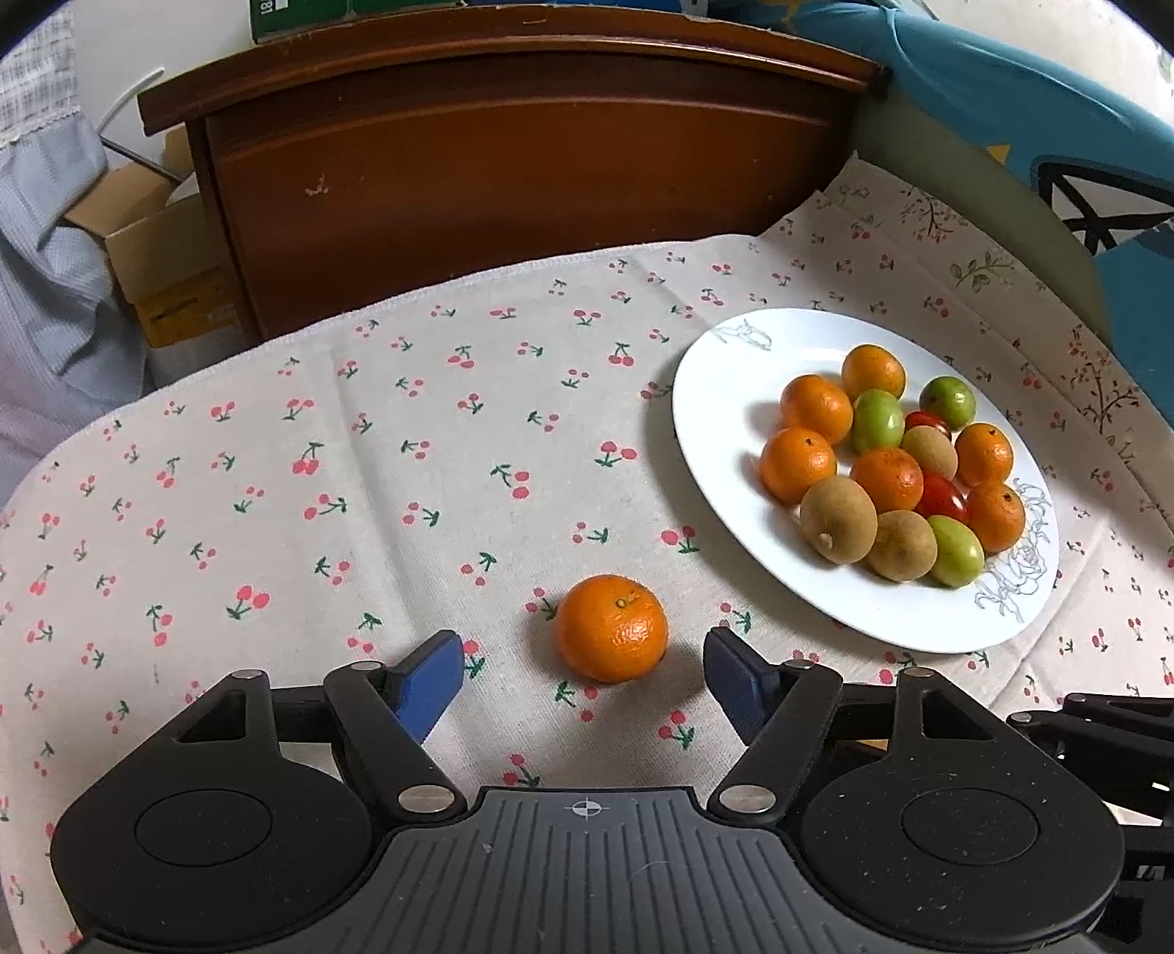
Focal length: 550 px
The span of the round orange mandarin from edge to edge is 33 millimetres.
The z-distance from the camera to the round orange mandarin is 149 millimetres.
